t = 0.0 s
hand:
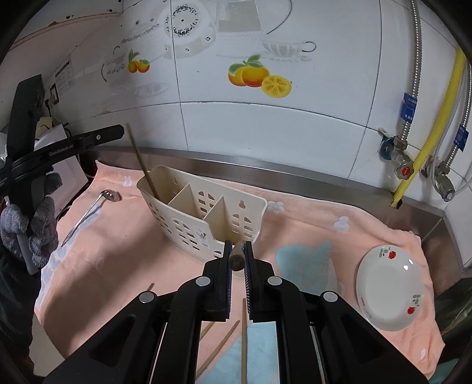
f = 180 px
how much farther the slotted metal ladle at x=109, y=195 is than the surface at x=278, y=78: 18.6 cm.
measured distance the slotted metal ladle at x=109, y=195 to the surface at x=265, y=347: 49.7 cm.
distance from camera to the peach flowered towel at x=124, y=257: 31.6 cm.
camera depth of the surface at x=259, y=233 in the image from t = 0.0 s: 23.0 cm.
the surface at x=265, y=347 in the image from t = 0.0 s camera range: 20.7 cm.
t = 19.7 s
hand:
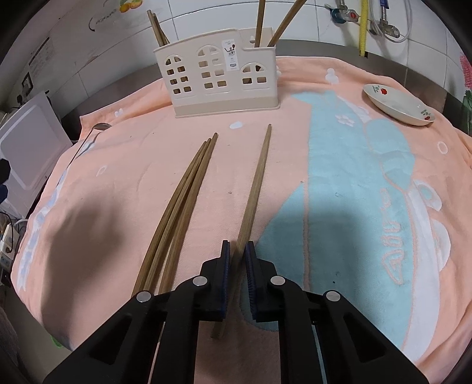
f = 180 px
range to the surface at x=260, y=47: 18.8 cm.
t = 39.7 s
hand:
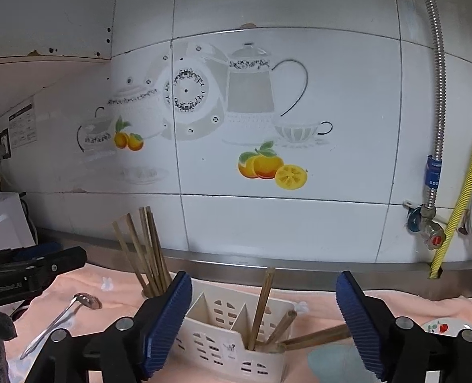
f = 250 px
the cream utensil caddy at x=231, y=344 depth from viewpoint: 24.2 cm.
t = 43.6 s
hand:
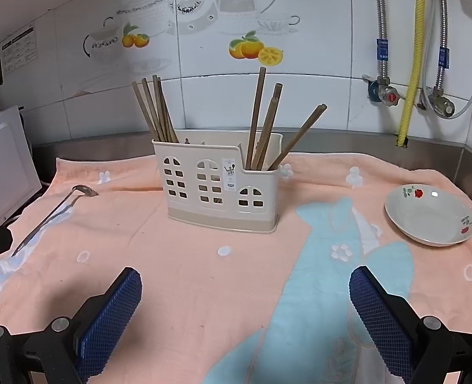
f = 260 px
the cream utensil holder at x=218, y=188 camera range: 38.6 cm.
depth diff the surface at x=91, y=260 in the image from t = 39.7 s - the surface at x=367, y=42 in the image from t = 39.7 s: 23.2 cm.
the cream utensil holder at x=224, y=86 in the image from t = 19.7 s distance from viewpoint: 24.4 cm.
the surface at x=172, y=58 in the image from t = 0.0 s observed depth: 23.3 cm.
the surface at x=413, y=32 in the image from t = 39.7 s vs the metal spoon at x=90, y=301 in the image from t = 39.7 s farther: The metal spoon at x=90, y=301 in the image from t = 39.7 s.
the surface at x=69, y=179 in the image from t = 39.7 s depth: 45.9 cm.
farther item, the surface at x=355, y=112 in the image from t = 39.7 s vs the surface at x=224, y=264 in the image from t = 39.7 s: The surface at x=224, y=264 in the image from t = 39.7 s.
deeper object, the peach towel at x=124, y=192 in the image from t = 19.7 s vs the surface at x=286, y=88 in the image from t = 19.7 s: The surface at x=286, y=88 in the image from t = 19.7 s.
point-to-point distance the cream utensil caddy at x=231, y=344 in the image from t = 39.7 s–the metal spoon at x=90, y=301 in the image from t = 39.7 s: 35.5 cm.
